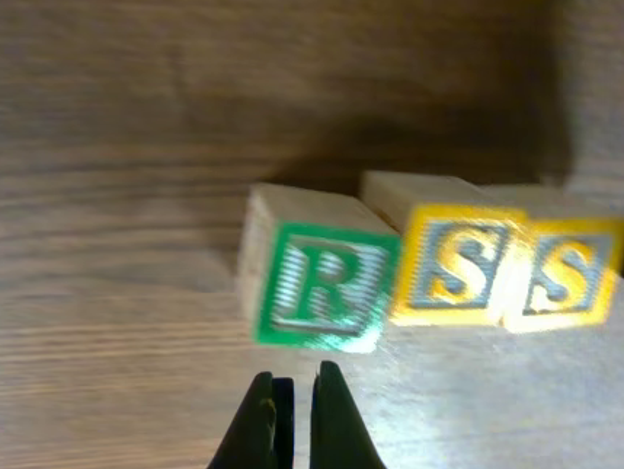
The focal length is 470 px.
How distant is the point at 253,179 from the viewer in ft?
0.41

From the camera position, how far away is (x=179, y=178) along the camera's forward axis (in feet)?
0.39

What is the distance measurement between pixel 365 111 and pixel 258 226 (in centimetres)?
4.2

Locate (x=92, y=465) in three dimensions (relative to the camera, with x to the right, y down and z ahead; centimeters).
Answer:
(-6.9, 7.2, 14.3)

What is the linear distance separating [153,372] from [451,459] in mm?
117

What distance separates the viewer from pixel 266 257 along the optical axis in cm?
10.3

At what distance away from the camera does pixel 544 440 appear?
0.19m

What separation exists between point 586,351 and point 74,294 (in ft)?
0.57

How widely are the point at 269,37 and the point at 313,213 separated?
0.146ft

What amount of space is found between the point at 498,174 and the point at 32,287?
13.4 cm

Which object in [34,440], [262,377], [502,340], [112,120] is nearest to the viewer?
[262,377]

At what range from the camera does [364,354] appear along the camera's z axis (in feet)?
0.51

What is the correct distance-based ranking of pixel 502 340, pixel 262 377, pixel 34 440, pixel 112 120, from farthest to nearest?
pixel 502 340, pixel 34 440, pixel 112 120, pixel 262 377

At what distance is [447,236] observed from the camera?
10.9 cm

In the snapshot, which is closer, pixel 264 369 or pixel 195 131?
pixel 195 131

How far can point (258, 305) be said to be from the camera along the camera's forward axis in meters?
0.10

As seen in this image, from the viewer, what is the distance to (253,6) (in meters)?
0.11

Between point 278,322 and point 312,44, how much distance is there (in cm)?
6.8

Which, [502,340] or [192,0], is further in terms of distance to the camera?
[502,340]

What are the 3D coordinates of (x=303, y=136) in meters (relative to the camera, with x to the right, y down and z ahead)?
(-0.002, -0.026, 0.124)

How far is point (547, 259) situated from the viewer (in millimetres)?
119

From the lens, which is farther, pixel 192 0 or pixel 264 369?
pixel 264 369

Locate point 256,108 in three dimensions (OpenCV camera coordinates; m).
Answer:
(-0.014, -0.032, 0.119)
